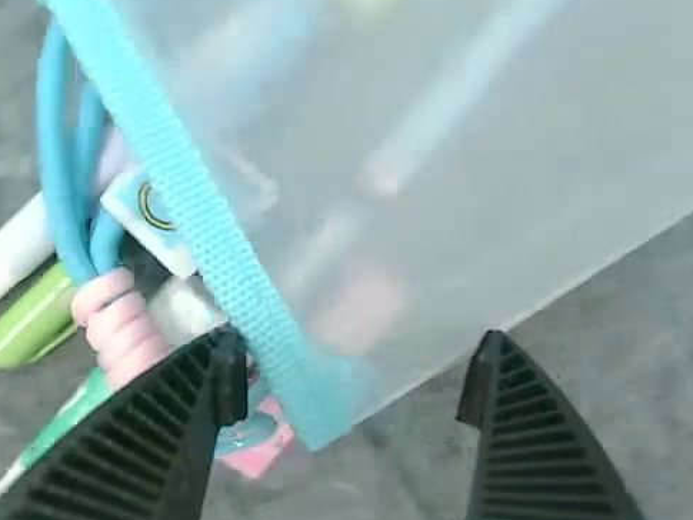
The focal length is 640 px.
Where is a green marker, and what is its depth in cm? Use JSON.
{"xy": [26, 313], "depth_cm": 14.9}
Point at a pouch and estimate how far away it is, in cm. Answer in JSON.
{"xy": [469, 113], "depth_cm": 15.7}
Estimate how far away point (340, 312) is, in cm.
16.3
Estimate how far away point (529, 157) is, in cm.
16.2
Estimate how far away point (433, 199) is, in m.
0.161
